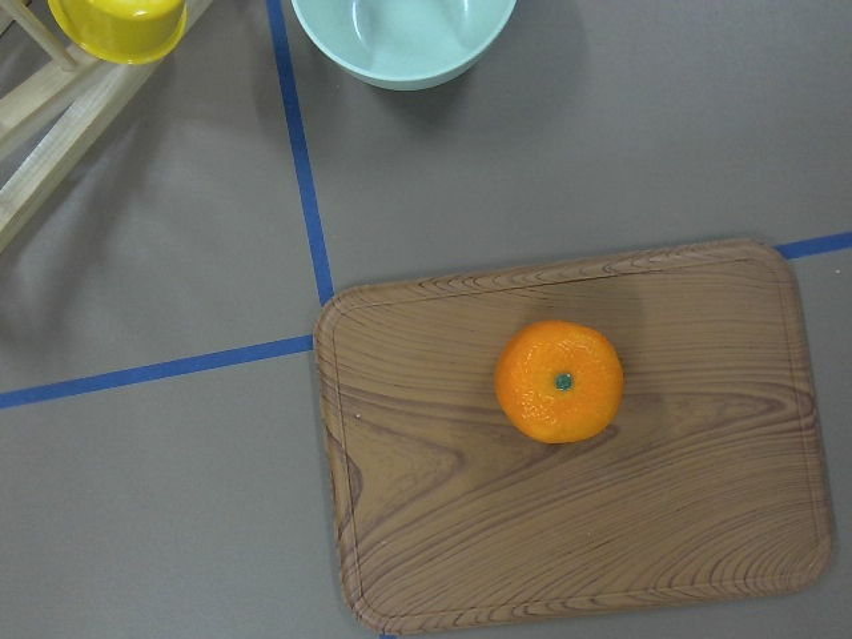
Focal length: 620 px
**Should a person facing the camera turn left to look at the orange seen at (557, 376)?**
Yes

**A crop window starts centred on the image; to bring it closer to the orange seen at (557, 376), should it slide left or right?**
Right

